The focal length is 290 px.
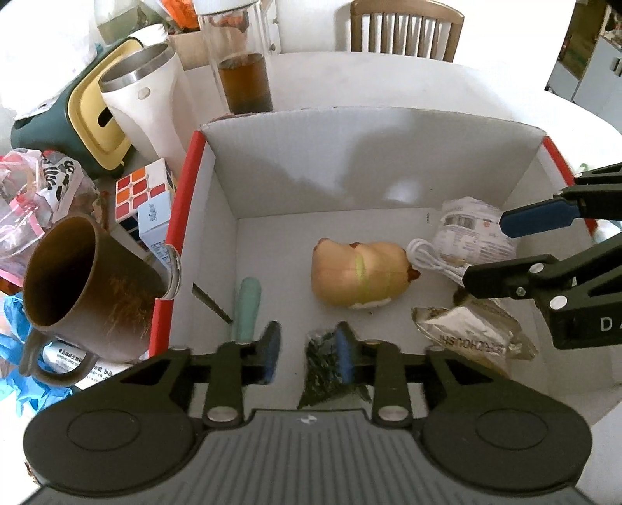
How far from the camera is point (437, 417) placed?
5.3 centimetres

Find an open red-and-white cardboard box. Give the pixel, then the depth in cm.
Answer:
(350,163), 21.2 cm

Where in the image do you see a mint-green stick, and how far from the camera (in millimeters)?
(247, 307), 221 millimeters

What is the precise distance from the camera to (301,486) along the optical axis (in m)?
0.039

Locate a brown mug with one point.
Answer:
[78,295]

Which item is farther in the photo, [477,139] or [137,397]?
[477,139]

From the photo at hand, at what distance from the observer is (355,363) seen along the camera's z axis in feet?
0.308

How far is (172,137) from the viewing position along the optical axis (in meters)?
0.238

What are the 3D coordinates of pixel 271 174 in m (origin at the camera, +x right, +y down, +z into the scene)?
(-0.028, -0.065, 0.217)

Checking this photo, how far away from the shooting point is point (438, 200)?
0.252m

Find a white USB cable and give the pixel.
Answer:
(432, 260)

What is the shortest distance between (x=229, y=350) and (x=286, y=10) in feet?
3.769

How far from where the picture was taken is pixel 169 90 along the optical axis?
0.219 meters

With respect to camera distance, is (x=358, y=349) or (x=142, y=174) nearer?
(x=358, y=349)

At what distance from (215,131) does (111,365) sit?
20.5 centimetres

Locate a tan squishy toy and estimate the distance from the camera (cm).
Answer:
[362,274], 18.5 cm

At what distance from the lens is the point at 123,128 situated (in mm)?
236

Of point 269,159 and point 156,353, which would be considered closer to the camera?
point 156,353

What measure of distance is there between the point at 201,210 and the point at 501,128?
0.224 meters

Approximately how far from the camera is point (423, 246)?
0.635 ft

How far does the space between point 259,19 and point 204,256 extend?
240 mm

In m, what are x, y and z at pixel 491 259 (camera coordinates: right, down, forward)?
(0.138, 0.000, 0.189)

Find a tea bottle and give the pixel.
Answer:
(243, 66)
